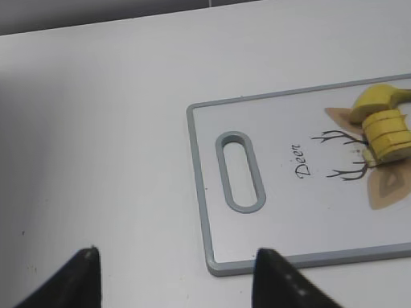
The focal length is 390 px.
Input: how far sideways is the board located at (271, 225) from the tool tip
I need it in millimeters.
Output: I'd say 92 millimeters right.
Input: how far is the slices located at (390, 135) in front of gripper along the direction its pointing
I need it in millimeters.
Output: Still 273 millimeters.
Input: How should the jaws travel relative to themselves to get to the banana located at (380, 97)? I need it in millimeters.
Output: 218 millimeters right, 1 millimeter up and 320 millimeters forward, gripper frame.
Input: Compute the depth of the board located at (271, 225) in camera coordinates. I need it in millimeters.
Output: About 369 millimeters from the camera.
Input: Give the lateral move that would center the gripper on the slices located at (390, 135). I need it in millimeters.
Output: Estimate: 210 millimeters right.
